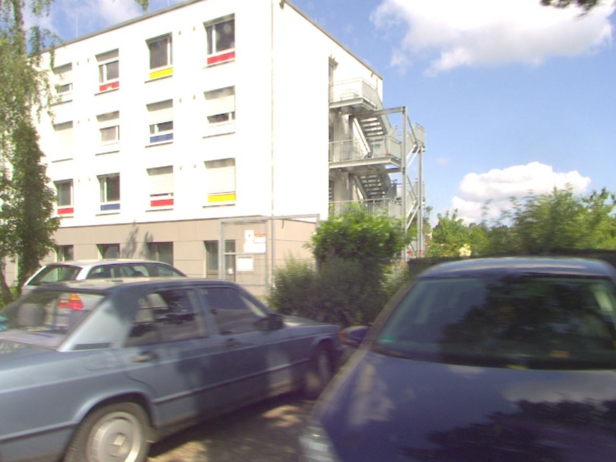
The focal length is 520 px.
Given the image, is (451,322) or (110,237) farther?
(110,237)

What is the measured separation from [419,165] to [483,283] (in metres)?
25.0

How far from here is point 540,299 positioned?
456 centimetres

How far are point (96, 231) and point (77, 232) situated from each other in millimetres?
1378

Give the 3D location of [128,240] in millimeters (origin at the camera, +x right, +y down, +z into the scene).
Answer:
(-8375, 446, 24304)

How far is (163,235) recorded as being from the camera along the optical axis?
915 inches

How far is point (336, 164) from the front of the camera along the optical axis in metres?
25.7

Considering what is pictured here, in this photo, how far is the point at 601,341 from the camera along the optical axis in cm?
343

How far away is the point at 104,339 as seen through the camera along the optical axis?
3.50 metres

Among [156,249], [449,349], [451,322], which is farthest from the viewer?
[156,249]

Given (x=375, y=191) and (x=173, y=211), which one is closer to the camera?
(x=173, y=211)

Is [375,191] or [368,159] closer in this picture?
[368,159]

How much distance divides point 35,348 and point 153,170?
21639 millimetres

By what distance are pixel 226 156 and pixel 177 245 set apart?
4.41 meters

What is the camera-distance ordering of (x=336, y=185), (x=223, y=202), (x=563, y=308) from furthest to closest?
(x=336, y=185) → (x=223, y=202) → (x=563, y=308)

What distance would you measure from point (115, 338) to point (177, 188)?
20060mm

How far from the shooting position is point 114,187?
995 inches

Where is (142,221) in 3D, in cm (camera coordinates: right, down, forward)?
(-756, -39, 2389)

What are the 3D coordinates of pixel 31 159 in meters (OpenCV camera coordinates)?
(-7.43, -1.82, 14.09)

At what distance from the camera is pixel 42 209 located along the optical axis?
47.0 ft

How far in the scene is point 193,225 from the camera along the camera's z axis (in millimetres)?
22386

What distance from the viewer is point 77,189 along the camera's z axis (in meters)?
26.3

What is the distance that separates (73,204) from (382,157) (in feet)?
51.4
